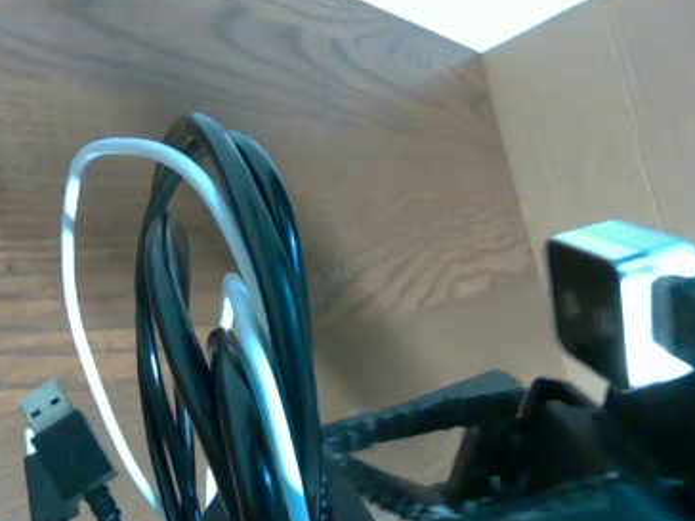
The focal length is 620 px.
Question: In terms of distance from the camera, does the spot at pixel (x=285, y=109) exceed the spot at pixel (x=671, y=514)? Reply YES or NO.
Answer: YES

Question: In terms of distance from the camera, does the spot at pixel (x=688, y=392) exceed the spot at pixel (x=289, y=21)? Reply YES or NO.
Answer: NO

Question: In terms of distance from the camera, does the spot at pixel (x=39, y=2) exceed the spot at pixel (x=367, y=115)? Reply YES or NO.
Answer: NO

